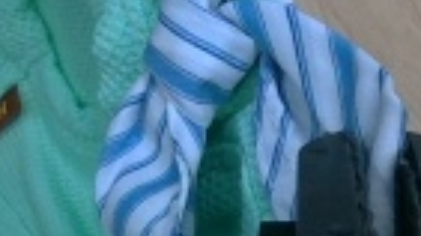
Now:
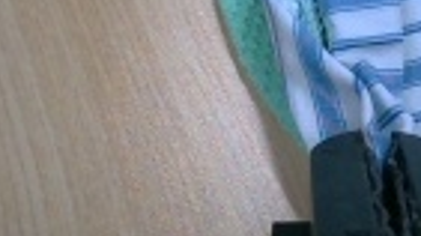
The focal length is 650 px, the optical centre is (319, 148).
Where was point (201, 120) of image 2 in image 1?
out of view
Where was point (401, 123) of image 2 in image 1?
moved
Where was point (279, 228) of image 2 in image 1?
on the gripper
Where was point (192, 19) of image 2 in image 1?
out of view
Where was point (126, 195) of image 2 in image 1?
out of view
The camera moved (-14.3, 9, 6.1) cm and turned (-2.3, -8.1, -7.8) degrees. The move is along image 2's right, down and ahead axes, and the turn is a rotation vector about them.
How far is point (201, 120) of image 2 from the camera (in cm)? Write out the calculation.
In image 1: out of view, so can't triangulate
Depth: about 12.6 cm
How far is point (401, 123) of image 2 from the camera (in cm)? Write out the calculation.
In image 1: it moved, so can't triangulate
Depth: about 10.1 cm
